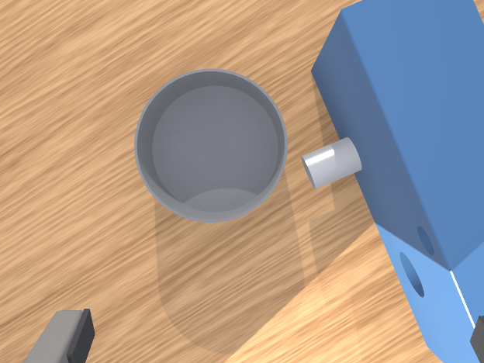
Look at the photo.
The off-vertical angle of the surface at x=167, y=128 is 90°.
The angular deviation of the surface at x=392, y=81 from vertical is 90°.
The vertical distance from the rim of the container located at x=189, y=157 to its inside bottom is 2.2 cm.
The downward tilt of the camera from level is 88°.
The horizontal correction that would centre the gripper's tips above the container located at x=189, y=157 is 5.8 cm.
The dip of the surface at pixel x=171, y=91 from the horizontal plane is 85°.
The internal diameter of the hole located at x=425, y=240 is 1.1 cm.
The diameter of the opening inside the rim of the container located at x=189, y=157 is 6.3 cm.
